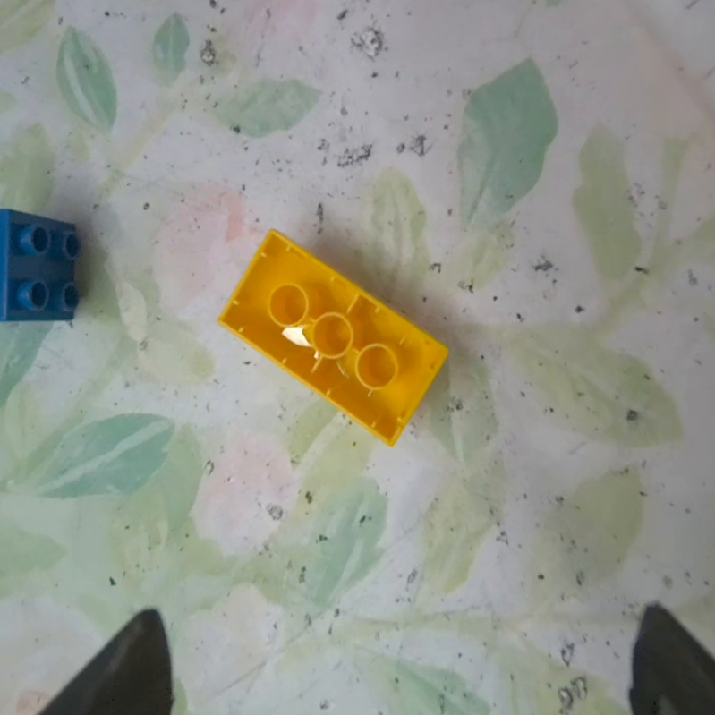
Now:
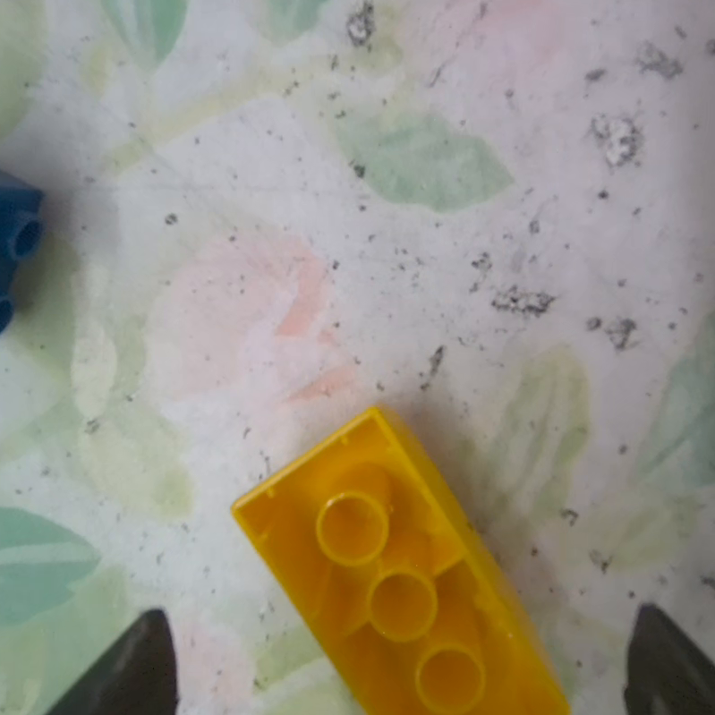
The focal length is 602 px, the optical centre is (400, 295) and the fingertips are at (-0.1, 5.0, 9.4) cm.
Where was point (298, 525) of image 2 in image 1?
[259, 315]
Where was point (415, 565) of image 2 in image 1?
[332, 309]
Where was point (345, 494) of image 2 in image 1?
[277, 286]
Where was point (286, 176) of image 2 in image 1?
[199, 152]
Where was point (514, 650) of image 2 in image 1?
[410, 335]
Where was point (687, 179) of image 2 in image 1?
[418, 43]
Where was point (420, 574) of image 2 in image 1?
[337, 313]
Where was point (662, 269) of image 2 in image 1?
[426, 98]
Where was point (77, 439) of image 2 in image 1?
[137, 357]
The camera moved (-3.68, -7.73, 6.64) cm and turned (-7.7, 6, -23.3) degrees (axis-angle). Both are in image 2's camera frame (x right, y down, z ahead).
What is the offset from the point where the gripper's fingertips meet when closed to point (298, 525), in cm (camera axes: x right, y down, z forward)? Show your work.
Match in image 1: (259, 315)
Lens distortion: small
Corrected for the turn = (259, 315) rotated by (7.7, -6, 23.3) degrees = (211, 162)
Shift in y = 162 - 525 = -363 px
Pixels from centre = 162 - 295 = -133 px
Depth = (focal length · move down - pixels from centre · move ahead) / shift = (602 · (-7.73) - (-133) · 6.64) / (-363) = (-4653.46 - (-883.12)) / (-363) = -3770.34 / (-363) = 10.4 cm
Right of the camera ≈ -1.8 cm
Down from the camera ≈ 3.7 cm
Offset = (right, down, depth) - fingertips = (-1.8, 3.7, 10.4) - (-0.1, 5.0, 9.4) = (-1.7, -1.3, 1.0) cm
Between the fingers? maybe
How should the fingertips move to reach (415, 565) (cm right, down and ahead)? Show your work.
Match in image 1: (332, 309)
Lens distortion: small
Corrected for the turn = (332, 309) rotated by (7.7, -6, 23.3) degrees = (284, 188)
Shift in y = 188 - 565 = -377 px
Pixels from centre = 188 - 295 = -107 px
Depth = (focal length · move down - pixels from centre · move ahead) / shift = (602 · (-7.73) - (-107) · 6.64) / (-377) = (-4653.46 - (-710.48)) / (-377) = -3942.98 / (-377) = 10.5 cm
Right of the camera ≈ 0.3 cm
Down from the camera ≈ 4.4 cm
Offset = (right, down, depth) - fingertips = (0.3, 4.4, 10.5) - (-0.1, 5.0, 9.4) = (0.4, -0.6, 1.1) cm
Between the fingers? maybe
